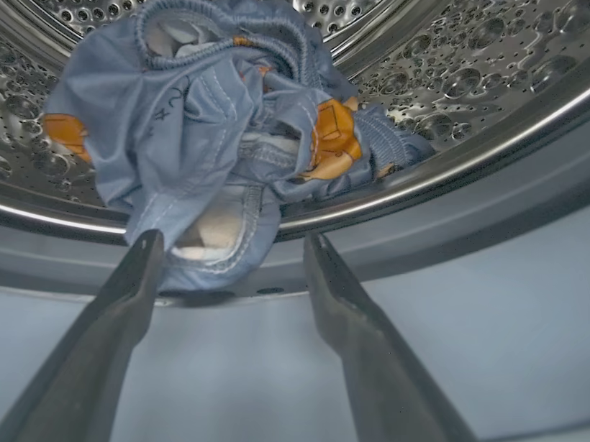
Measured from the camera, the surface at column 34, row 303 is 12.7 cm away.
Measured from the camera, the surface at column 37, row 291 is 13.0 cm away.
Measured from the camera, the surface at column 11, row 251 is 13.3 cm away.
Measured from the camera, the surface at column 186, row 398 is 11.6 cm away.
